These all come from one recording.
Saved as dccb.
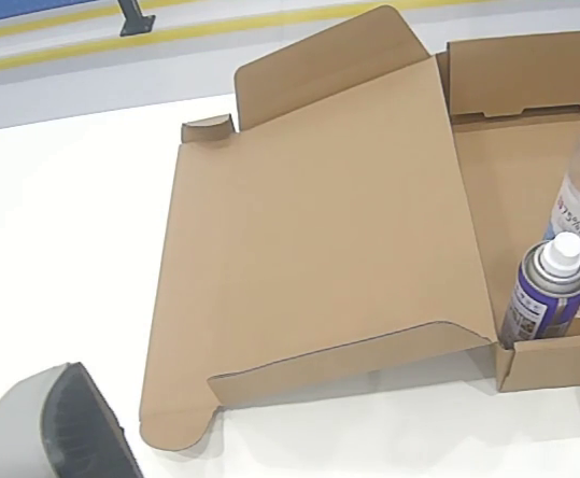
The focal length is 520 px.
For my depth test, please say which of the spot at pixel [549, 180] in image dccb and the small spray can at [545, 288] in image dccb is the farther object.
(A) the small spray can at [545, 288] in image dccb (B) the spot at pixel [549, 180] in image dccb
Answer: B
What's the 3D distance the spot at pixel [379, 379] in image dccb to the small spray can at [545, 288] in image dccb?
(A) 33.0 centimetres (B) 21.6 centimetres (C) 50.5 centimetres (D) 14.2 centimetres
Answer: D
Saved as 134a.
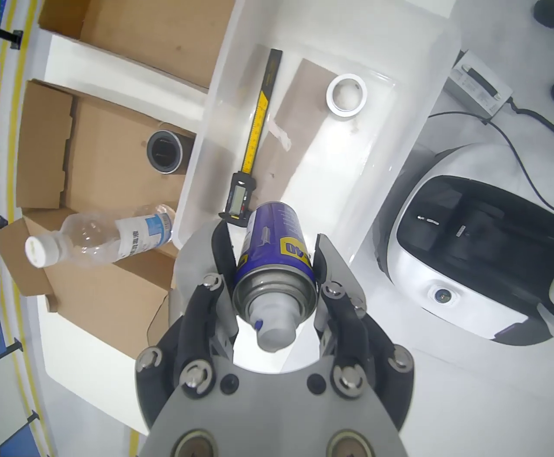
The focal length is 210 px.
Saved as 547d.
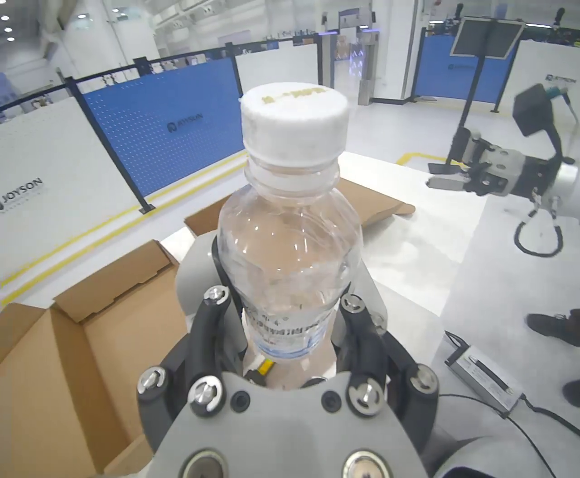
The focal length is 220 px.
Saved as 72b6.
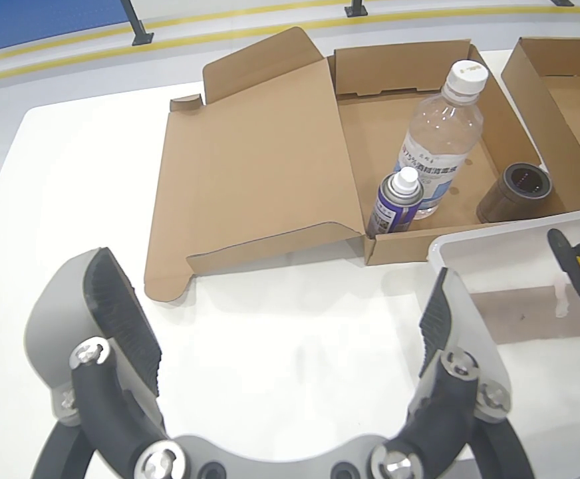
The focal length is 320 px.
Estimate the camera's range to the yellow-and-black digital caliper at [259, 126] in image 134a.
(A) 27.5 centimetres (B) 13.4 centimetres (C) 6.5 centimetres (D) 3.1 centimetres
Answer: A
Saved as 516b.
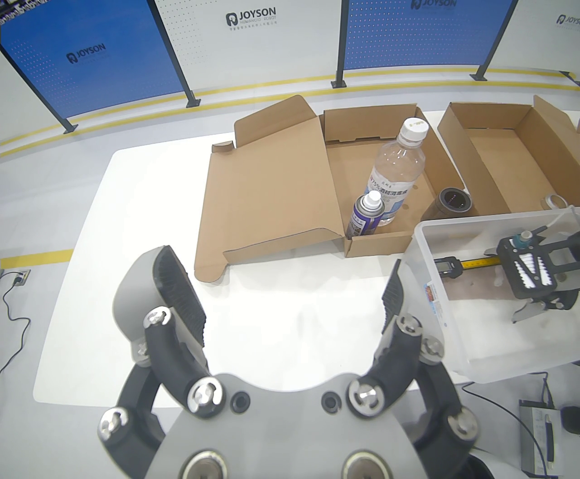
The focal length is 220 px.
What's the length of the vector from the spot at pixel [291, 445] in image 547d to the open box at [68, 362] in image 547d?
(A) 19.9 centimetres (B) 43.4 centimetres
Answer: B
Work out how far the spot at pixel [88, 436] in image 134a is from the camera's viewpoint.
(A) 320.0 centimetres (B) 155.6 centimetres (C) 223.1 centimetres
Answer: C
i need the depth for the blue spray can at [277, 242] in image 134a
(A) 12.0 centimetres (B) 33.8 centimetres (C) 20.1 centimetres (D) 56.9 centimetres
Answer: A
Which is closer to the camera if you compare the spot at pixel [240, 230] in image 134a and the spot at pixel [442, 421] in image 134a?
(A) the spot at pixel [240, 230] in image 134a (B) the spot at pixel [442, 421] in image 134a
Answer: A
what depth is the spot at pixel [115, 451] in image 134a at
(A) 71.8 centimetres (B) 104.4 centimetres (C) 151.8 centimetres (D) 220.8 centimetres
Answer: D
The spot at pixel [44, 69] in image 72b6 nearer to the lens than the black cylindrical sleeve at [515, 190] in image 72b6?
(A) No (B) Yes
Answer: A
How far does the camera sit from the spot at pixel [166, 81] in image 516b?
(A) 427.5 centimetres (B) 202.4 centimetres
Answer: B
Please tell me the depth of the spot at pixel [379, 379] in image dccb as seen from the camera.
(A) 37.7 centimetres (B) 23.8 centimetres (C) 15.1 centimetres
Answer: A
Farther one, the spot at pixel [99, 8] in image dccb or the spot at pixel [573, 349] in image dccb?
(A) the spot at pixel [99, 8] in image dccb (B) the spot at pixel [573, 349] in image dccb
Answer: A
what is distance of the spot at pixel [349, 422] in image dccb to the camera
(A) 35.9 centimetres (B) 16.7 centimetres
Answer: A
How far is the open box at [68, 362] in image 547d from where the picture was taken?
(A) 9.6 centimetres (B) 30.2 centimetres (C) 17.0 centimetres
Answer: B
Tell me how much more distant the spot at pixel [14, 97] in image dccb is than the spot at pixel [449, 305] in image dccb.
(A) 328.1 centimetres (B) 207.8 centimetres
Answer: B
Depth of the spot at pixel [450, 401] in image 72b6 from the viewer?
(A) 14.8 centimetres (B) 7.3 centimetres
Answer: B
